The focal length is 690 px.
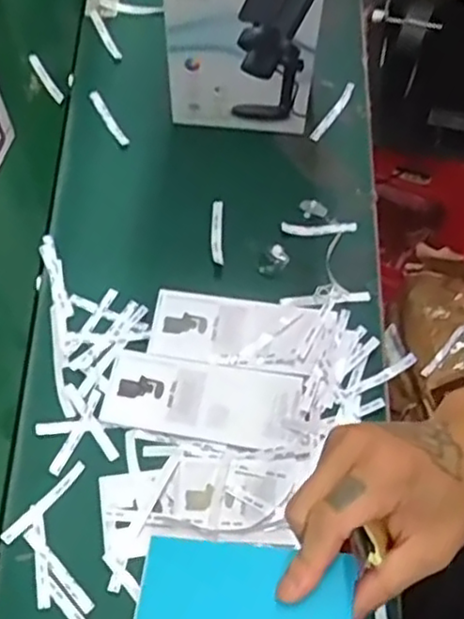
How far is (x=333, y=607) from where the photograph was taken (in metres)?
0.320

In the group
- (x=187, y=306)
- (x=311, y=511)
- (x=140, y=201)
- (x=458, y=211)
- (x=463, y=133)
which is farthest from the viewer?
(x=458, y=211)

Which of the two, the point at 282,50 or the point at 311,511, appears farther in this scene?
the point at 282,50

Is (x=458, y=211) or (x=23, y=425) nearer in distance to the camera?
(x=23, y=425)

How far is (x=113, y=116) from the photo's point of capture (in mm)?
830

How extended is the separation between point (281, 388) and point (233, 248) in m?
0.167

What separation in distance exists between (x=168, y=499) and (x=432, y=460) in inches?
12.49

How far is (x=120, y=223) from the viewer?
75.8 cm

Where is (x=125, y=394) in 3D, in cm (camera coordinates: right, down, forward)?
(-10.2, 8.2, 65.1)

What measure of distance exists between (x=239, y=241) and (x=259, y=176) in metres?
0.093

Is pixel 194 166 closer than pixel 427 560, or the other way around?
pixel 427 560

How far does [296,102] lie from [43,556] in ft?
1.762

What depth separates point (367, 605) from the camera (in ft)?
1.095

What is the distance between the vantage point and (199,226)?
29.89 inches

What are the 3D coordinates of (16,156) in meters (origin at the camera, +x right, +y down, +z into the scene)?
(-0.258, -0.180, 0.849)

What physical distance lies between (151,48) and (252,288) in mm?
352

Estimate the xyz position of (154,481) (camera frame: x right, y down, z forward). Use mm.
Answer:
(-70, 155, 606)

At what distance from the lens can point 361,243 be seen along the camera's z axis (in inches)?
29.81

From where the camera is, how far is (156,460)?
0.621 meters

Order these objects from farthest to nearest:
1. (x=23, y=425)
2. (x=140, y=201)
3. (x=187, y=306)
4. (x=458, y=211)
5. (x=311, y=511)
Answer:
(x=458, y=211)
(x=140, y=201)
(x=187, y=306)
(x=23, y=425)
(x=311, y=511)

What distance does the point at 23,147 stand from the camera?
33.60 inches

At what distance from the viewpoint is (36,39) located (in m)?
1.075
